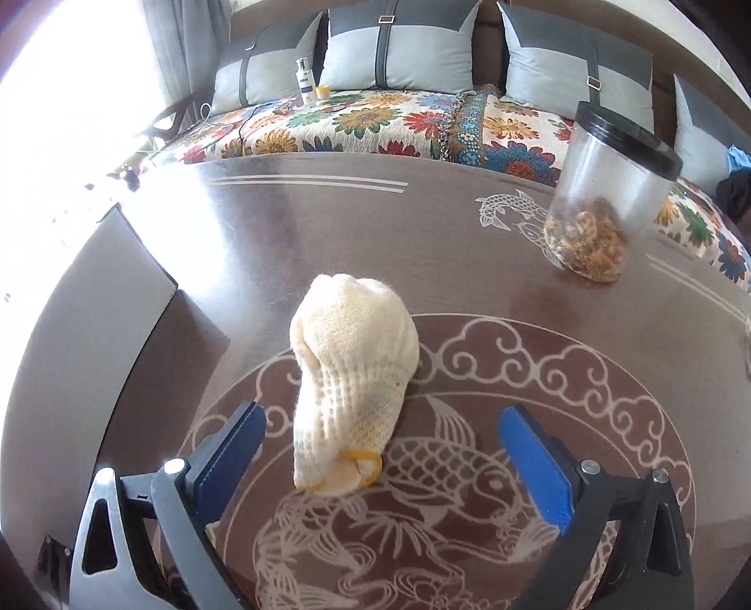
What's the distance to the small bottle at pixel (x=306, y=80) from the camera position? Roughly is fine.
Around 620mm.
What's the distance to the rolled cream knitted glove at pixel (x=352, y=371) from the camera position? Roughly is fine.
Around 112mm.
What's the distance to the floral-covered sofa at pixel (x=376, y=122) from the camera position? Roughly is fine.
Around 534mm.
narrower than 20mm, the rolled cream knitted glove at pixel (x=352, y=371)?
No.
